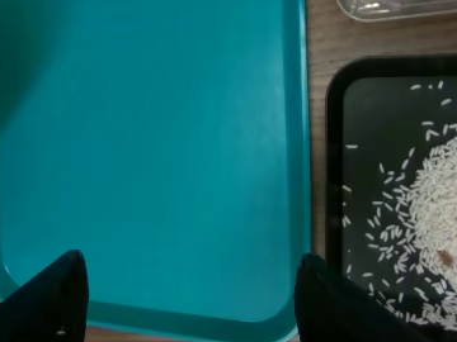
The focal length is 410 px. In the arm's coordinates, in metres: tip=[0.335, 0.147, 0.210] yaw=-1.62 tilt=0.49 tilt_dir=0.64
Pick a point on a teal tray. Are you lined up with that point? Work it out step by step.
Teal tray: pixel (135, 6)
Going straight down, the gripper lands at: (286, 157)
Gap right in the image ≈ -0.122 m
Gap up in the image ≈ 0.117 m
Image right, in the arm's axes = (cos(yaw), sin(yaw)) = (cos(-1.62), sin(-1.62)) = (-0.049, -0.999)
Image up, in the arm's axes = (-sin(yaw), cos(yaw)) = (0.999, -0.049)
Move = gap right * image right + gap up * image up = -0.122 * (-0.049, -0.999) + 0.117 * (0.999, -0.049) = (0.123, 0.116) m
Target = tip + move = (0.335, 0.147) + (0.123, 0.116) = (0.458, 0.263) m
Length of the move = sqrt(0.123^2 + 0.116^2) = 0.169 m
Lined up (within 0.02 m)? 0.169 >= 0.02, so no
